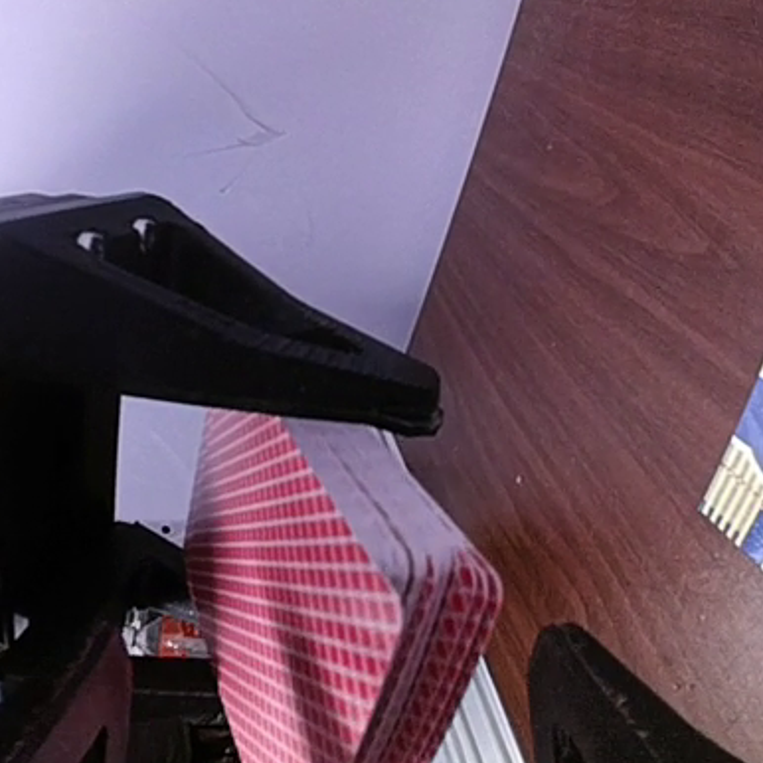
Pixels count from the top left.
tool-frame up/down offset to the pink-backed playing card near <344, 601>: 25 mm up
